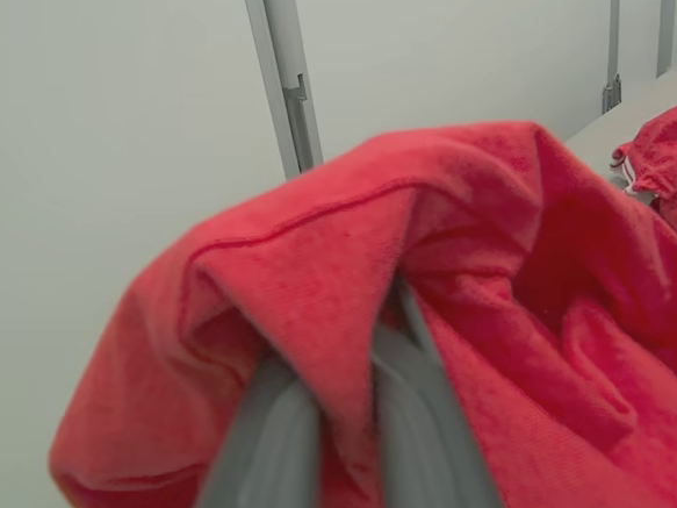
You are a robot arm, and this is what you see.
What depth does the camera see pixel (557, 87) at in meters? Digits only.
1.252
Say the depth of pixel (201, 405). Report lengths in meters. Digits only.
0.093
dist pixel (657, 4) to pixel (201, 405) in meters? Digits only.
1.627
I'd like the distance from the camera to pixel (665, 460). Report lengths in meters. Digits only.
0.109
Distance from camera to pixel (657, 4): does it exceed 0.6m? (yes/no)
yes
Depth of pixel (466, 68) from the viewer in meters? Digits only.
0.976
